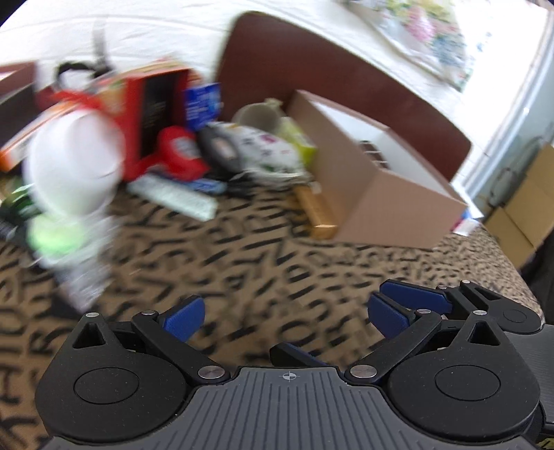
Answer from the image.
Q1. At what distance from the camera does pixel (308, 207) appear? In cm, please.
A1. 33.2

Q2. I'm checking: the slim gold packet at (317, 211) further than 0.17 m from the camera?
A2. yes

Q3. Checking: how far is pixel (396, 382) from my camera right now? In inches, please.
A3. 2.1

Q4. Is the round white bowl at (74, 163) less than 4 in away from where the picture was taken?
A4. no

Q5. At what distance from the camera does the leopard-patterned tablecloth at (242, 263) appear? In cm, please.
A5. 25.3

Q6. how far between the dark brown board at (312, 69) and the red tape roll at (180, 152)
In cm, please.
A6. 32.9

